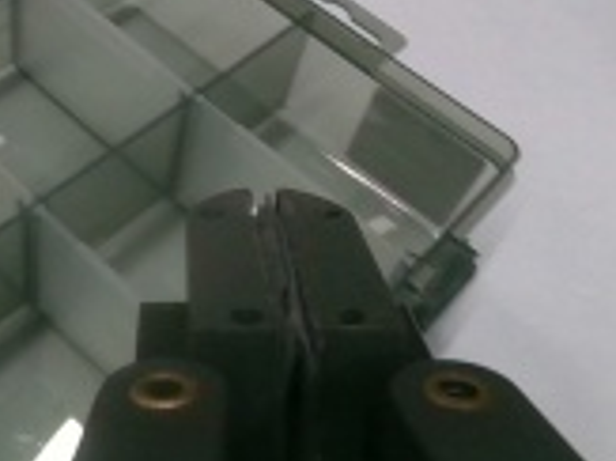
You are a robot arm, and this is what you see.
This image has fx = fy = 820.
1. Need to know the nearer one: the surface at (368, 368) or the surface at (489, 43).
surface at (368, 368)
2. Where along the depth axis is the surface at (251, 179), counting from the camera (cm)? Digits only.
19
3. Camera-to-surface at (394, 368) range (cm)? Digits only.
8
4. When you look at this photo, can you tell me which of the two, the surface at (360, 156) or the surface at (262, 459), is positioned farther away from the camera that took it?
surface at (360, 156)
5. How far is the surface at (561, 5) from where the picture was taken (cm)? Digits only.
32
